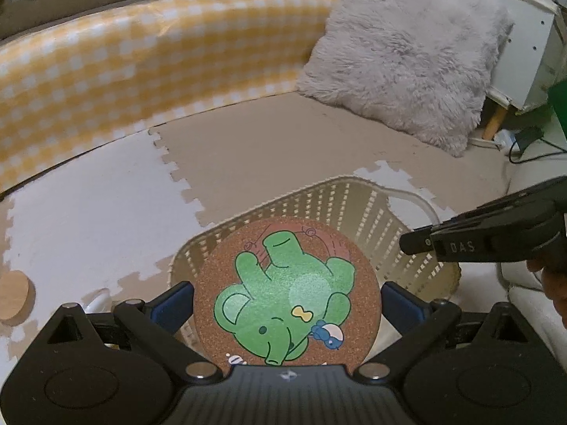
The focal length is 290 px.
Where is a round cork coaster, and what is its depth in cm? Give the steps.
Pixel: (287, 293)
Edge pixels: (194, 292), (380, 294)
Span in pixels = √((380 - 194)² + (294 - 292)²) = 186 px
Physical span ≈ 9.2 cm
Depth = focal length × physical span / span in pixels = 290 × 9.2 / 186 = 14.3 cm
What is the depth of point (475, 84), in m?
0.40
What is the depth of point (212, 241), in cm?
20.5
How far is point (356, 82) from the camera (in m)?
0.48
